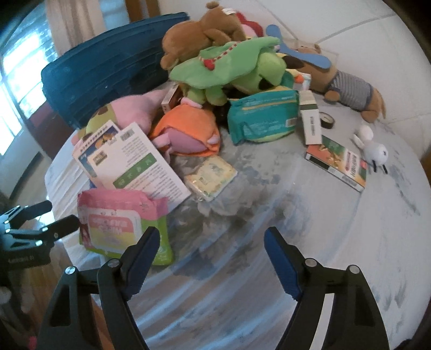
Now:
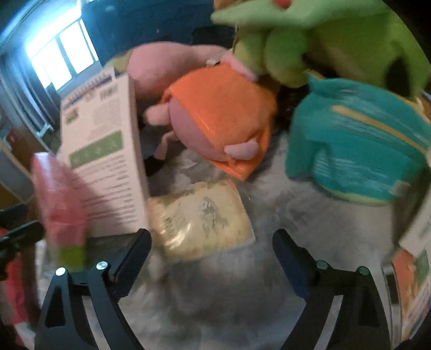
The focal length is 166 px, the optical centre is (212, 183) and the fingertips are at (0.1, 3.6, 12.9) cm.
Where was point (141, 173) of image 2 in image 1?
[171, 169]
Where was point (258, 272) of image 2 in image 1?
[247, 183]
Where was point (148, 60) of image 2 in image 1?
[129, 111]
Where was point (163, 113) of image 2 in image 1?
[166, 138]
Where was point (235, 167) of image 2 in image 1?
[212, 148]
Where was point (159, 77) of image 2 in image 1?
[145, 120]
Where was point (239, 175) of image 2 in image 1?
[215, 152]
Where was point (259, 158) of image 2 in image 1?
[219, 141]
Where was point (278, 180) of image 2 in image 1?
[231, 148]
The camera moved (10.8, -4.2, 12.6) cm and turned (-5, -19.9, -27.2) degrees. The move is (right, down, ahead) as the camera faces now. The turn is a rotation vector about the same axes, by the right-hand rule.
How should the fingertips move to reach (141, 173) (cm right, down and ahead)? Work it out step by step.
Same point in image 1: (171, 169)
Lens distortion: small
Without the rotation = (171, 169) rotated by (5, 19.9, 27.2) degrees = (242, 151)
Disparity in x = 242 - 141 = 101 px
Pixels from centre = 242 - 212 = 30 px
Depth = (focal length · move right - pixels from centre · move ahead) / disparity = (166 · 10.8 - 30 · 12.6) / 101 = (1792.8 - 378) / 101 = 1414.8 / 101 = 14.0 cm
Right of the camera ≈ -6.4 cm
Down from the camera ≈ -0.9 cm
Offset = (right, down, depth) - fingertips = (-6.4, -0.9, 14.0) - (0.1, 3.6, 12.9) = (-6.5, -4.5, 1.1) cm
Is that point where the fingertips would close? no
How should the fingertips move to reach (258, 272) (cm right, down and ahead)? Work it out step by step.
Same point in image 1: (247, 183)
Lens distortion: too large to triangulate
Estimated depth ≈ 10.9 cm
Right of the camera ≈ 3.5 cm
Down from the camera ≈ 6.7 cm
Offset = (right, down, depth) - fingertips = (3.5, 6.7, 10.9) - (0.1, 3.6, 12.9) = (3.4, 3.1, -2.0) cm
Is that point where the fingertips would close? no
